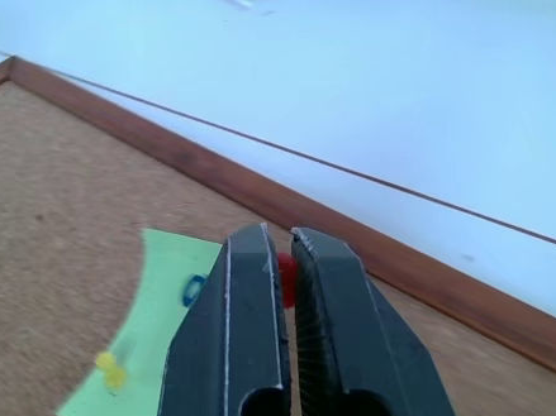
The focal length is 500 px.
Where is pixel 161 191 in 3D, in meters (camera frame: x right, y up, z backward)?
(-0.053, 0.008, -0.223)

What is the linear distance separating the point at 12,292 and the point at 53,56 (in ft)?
0.603

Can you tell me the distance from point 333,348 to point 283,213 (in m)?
0.142

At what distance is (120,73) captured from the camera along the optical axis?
11.43 inches

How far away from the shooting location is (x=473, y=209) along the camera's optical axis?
20.3 centimetres

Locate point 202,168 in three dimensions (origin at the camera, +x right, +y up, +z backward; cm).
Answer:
(-3.5, 1.8, -22.9)

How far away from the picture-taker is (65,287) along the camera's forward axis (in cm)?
19.1

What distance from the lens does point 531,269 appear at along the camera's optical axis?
18.3 cm

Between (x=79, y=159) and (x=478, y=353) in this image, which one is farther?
(x=79, y=159)

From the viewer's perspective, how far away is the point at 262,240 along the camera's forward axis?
0.087 m

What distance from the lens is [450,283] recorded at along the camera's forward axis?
17.8 centimetres

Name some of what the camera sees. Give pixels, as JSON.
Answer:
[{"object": "red pushpin", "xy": [285, 278]}]

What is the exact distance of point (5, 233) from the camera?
212mm

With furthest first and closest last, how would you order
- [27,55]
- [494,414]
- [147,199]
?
[27,55]
[147,199]
[494,414]

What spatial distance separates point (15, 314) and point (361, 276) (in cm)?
15.9

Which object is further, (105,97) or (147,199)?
(105,97)

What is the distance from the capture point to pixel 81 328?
0.178 m

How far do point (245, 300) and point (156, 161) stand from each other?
179 millimetres
